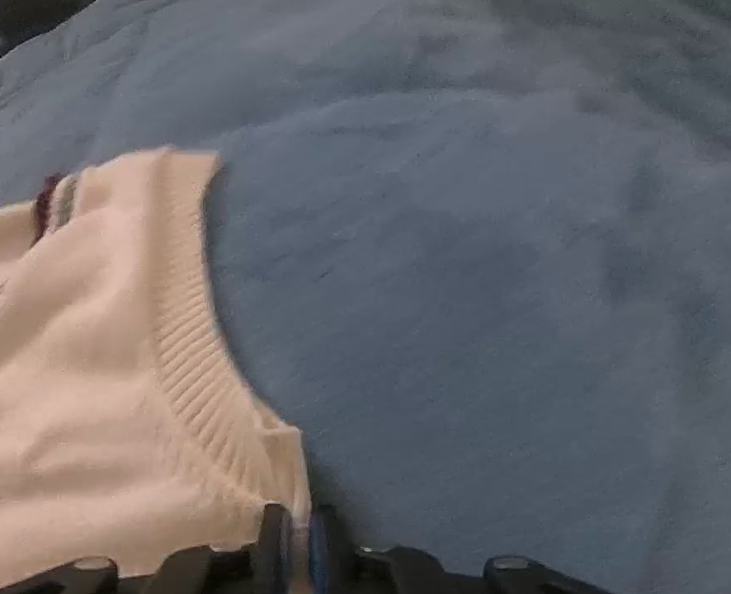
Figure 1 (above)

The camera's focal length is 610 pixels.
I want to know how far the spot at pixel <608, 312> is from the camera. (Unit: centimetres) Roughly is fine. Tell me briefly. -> Around 19 cm.
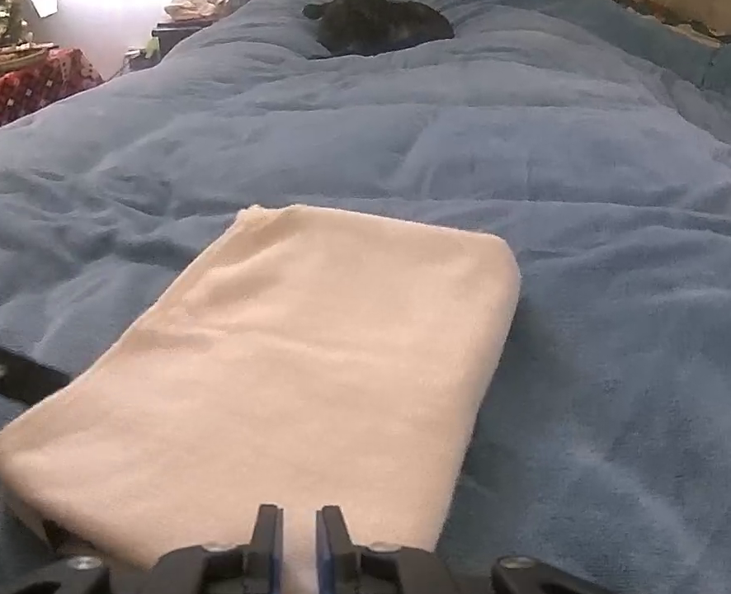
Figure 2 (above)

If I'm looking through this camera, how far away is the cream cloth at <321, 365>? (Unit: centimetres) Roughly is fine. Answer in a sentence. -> It's roughly 20 cm from the lens.
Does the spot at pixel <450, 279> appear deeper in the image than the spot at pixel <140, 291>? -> no
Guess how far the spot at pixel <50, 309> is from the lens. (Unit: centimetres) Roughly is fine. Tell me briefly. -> 34 cm from the camera.
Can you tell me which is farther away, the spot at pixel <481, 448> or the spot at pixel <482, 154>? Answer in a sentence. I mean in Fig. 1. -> That would be the spot at pixel <482, 154>.
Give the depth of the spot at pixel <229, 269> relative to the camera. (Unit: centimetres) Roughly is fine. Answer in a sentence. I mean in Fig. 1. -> The spot at pixel <229, 269> sits about 23 cm away.
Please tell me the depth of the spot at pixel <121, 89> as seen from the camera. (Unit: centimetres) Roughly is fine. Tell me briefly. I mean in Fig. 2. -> About 81 cm from the camera.
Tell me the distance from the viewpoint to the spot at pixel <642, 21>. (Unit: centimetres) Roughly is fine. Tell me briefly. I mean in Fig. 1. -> Close to 56 cm.
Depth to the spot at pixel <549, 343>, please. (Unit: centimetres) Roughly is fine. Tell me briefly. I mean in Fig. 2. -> Close to 26 cm.
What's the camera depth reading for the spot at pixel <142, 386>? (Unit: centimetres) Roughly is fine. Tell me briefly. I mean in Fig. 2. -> Estimated at 20 cm.
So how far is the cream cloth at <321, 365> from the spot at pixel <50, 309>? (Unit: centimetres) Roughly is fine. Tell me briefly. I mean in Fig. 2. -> Straight line: 23 cm.
